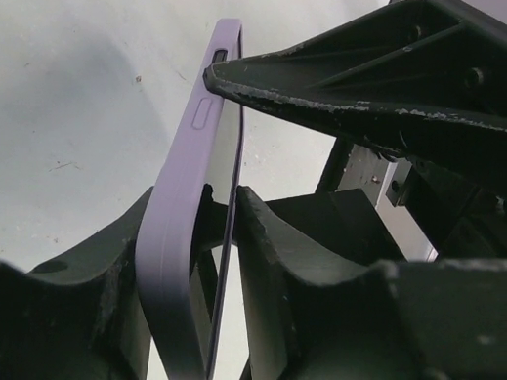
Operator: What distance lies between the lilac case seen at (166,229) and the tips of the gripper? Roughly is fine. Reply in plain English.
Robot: Approximately 7 cm.
